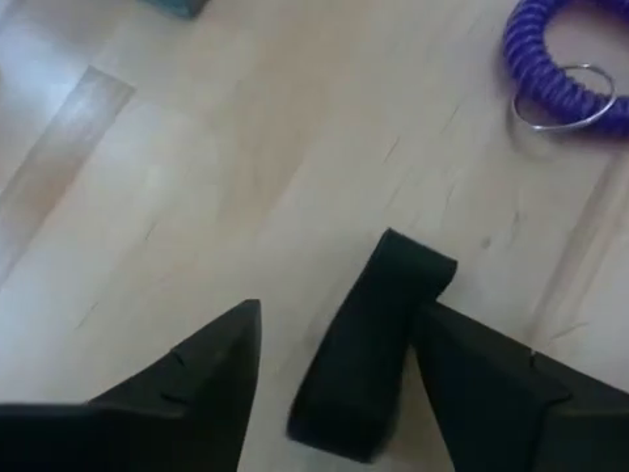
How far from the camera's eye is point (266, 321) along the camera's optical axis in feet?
0.384

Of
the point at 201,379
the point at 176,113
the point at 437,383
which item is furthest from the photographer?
the point at 176,113

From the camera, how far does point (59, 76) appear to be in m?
0.146

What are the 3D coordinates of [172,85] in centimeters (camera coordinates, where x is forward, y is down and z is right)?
(13.9, -5.0, -4.7)

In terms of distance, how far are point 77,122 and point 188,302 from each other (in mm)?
75

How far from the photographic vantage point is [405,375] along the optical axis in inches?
4.31

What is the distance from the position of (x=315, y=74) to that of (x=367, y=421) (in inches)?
3.95

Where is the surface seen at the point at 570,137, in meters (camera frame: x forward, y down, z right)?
(0.118, -0.027, 0.070)

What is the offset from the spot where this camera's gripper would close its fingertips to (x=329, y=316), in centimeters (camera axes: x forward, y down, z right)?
(0.5, 0.2, -0.3)

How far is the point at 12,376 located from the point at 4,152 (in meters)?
0.076

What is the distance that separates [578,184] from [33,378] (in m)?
0.164

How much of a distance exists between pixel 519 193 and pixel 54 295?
14.0cm

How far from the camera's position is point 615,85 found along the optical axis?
119mm

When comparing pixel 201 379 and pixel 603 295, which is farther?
pixel 603 295

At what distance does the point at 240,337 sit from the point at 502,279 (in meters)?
0.070

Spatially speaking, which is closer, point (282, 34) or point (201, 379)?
point (201, 379)

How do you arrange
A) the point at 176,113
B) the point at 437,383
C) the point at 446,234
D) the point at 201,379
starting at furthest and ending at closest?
the point at 176,113 → the point at 446,234 → the point at 437,383 → the point at 201,379

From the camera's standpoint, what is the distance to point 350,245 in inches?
4.68

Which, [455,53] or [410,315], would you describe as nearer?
[410,315]

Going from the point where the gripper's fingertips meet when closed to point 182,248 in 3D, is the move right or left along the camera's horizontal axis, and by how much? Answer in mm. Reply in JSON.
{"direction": "left", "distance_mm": 46}

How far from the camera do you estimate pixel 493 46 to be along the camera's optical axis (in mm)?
127

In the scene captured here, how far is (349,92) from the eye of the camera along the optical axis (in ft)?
0.426

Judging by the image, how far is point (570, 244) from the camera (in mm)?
111

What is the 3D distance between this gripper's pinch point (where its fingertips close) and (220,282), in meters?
0.036

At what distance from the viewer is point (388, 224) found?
0.390 ft

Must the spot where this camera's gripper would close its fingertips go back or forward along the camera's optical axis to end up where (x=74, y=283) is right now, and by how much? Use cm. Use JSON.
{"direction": "forward", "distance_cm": 1.8}

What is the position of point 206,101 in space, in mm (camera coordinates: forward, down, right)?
(136, -43, -35)
